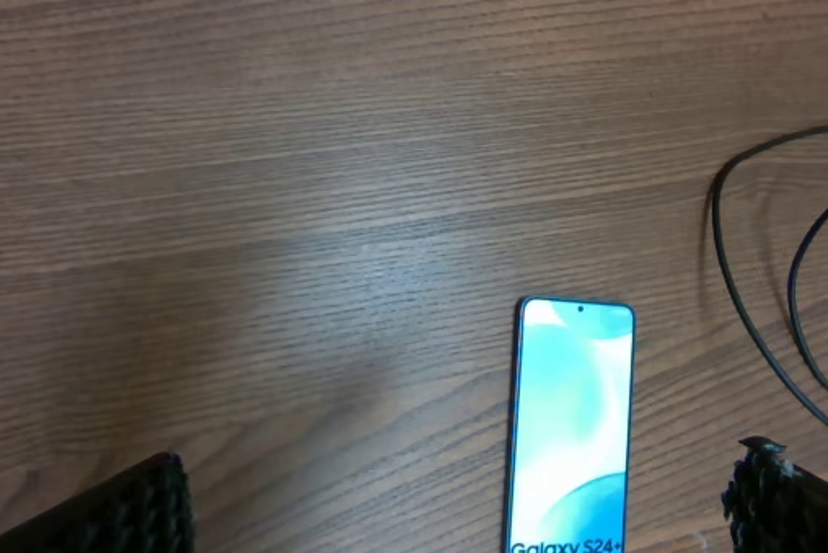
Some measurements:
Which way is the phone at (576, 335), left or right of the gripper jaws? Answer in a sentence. For the phone, it's right.
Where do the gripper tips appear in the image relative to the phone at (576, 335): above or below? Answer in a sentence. The gripper tips appear below the phone at (576, 335) in the image.
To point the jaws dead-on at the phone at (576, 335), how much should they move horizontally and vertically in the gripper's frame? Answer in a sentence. It's 0.077 meters to the right and 0.085 meters down in the gripper's frame.
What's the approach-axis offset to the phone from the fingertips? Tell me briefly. Approx. 0.197 meters.
